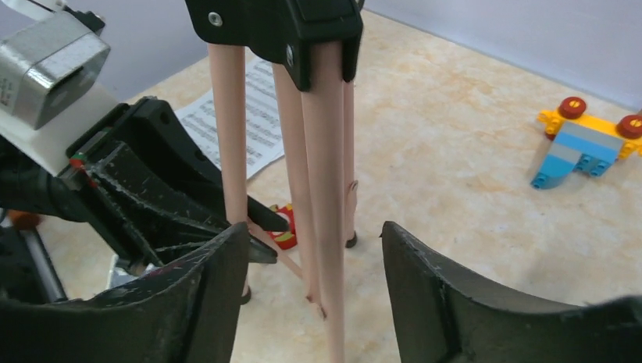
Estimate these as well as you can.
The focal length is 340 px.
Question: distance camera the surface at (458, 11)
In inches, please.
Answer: 24.0 in

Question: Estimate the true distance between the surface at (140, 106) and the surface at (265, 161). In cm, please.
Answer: 28.2 cm

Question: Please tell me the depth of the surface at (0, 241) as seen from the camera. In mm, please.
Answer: 432 mm

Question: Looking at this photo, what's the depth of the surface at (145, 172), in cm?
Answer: 19.1 cm

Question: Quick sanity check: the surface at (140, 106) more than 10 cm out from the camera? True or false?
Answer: true

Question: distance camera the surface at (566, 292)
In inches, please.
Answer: 13.2 in

